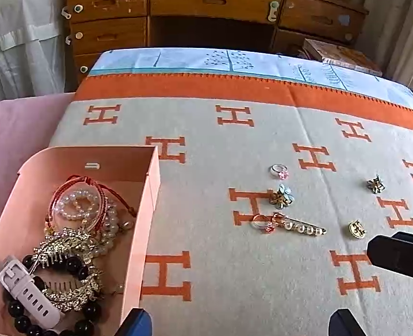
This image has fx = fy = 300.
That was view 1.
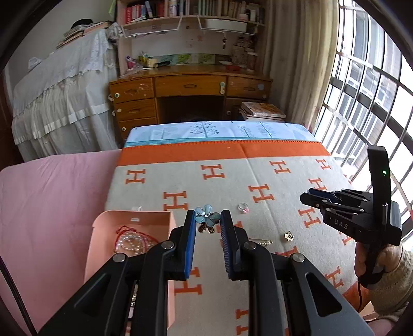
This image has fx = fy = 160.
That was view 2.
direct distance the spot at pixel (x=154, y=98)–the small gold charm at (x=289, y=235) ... 43.6 inches
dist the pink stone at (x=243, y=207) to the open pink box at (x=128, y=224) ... 8.3 inches
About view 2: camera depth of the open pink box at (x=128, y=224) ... 9.5 inches
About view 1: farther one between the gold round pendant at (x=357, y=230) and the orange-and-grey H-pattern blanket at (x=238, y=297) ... the gold round pendant
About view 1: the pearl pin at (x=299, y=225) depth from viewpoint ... 10.4 inches
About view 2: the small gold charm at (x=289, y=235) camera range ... 9.6 inches
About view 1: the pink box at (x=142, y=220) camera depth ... 8.8 inches
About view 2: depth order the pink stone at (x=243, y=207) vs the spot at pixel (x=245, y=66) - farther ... the spot at pixel (x=245, y=66)
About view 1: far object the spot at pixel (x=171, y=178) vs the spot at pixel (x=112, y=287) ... the spot at pixel (x=171, y=178)
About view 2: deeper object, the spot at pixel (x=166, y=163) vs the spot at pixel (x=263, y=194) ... the spot at pixel (x=166, y=163)
